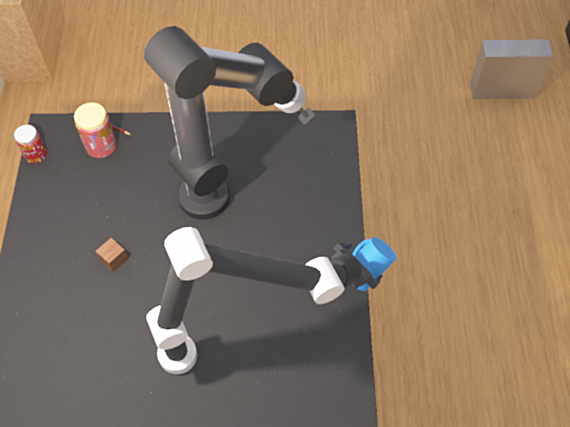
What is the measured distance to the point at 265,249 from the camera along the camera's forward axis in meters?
1.93

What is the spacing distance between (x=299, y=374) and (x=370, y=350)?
18.1 centimetres

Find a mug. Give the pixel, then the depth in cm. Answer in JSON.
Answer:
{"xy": [374, 257], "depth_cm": 176.3}

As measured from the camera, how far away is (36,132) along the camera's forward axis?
6.574 feet

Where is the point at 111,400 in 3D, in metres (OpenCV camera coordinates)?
(-0.400, 0.433, 1.727)

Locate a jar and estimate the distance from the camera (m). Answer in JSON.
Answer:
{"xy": [30, 144], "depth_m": 2.002}

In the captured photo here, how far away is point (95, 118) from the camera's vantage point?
1971mm

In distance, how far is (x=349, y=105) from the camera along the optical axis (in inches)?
132.00

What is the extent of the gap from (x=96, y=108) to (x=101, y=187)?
0.21m

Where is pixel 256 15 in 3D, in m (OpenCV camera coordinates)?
(-0.141, -0.967, 3.646)

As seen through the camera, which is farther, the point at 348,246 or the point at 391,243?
the point at 391,243

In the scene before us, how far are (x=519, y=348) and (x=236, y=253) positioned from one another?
1679mm

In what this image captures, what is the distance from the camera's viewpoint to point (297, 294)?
1860 millimetres

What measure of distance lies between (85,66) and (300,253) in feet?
6.58

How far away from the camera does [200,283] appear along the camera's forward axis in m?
1.88

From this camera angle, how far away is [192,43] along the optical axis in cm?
153.1

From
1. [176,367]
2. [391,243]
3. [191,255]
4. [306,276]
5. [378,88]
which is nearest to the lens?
[191,255]

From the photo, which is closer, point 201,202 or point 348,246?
point 348,246

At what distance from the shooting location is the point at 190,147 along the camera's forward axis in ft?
5.72
